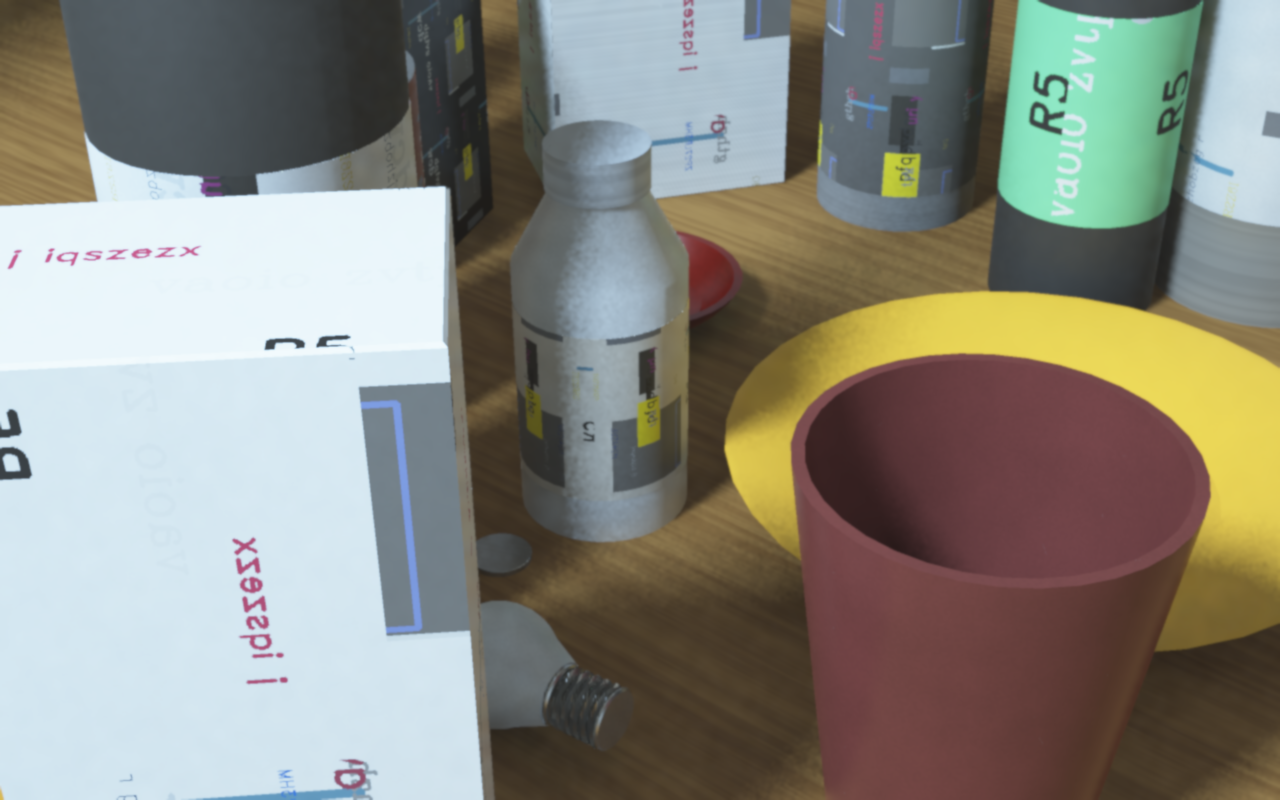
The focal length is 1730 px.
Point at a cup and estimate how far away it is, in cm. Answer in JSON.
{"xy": [996, 505], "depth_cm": 41.3}
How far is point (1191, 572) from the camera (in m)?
0.492
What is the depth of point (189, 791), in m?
0.332
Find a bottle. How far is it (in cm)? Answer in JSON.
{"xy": [601, 341], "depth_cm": 47.8}
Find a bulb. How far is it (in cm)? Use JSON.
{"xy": [546, 681], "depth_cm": 42.8}
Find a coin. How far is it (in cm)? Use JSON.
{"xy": [502, 555], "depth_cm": 50.7}
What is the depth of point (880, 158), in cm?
67.0
